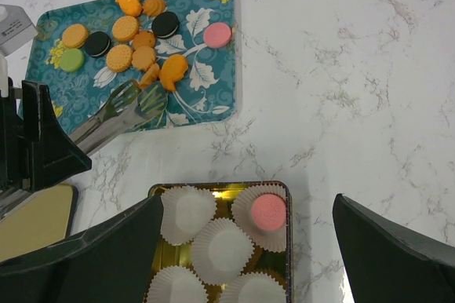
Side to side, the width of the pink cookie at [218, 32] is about 2 inches.
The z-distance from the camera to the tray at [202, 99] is 18 inches.
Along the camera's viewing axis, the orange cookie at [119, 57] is 19 inches out.
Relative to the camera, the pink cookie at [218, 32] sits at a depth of 19 inches.
